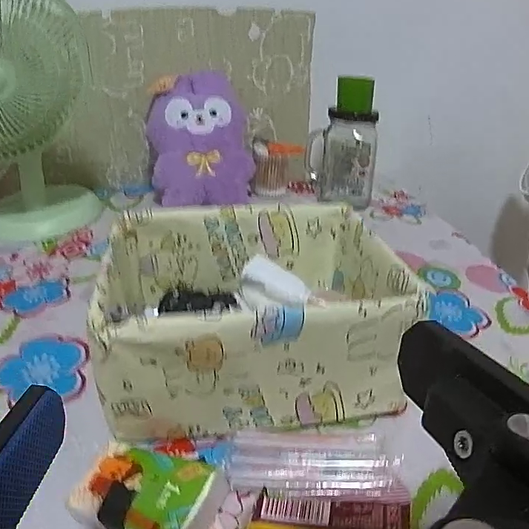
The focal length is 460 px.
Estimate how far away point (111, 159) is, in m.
0.69
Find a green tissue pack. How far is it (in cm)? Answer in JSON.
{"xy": [165, 497], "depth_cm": 19.9}
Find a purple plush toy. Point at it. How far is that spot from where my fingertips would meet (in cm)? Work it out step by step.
Where the fingertips would meet: pixel (249, 378), depth ≈ 13.1 cm
Purple plush toy: pixel (199, 145), depth ≈ 58.3 cm
Ahead = object depth - fingertip depth = 58.3 - 13.1 = 45.2 cm
Right of the fingertips ≈ -6.6 cm
Down from the fingertips ≈ -18.3 cm
Straight-line distance = √(ahead² + right² + down²) = √(45.2² + (-6.6)² + (-18.3)²) = 49.2 cm
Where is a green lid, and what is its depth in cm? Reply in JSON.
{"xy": [355, 95], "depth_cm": 57.6}
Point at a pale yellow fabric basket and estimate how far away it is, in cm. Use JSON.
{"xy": [246, 372], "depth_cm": 24.7}
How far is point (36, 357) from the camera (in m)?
0.34
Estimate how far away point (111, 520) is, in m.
0.19
